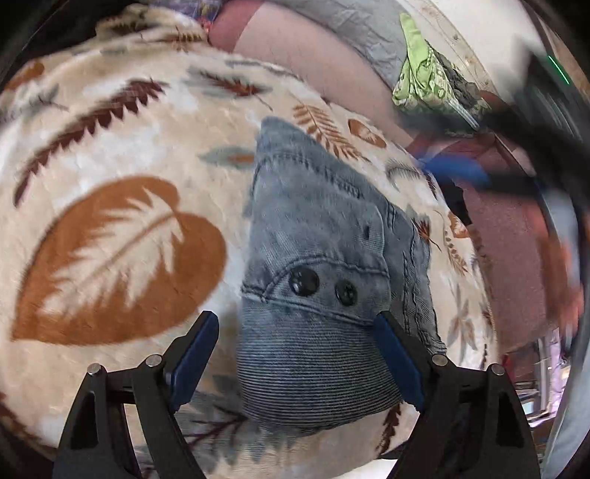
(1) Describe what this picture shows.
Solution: A gripper reaches towards a folded grey-blue denim garment with two dark buttons, while part of another black device shows at the right.
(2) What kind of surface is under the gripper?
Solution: It is a soft, cream-coloured blanket or cover.
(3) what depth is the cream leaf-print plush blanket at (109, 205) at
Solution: 11.5 cm.
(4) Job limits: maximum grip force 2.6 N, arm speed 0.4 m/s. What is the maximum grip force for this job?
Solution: The maximum grip force is 2.6 N.
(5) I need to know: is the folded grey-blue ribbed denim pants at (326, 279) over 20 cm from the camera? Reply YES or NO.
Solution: NO.
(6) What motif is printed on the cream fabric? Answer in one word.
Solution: Leaves
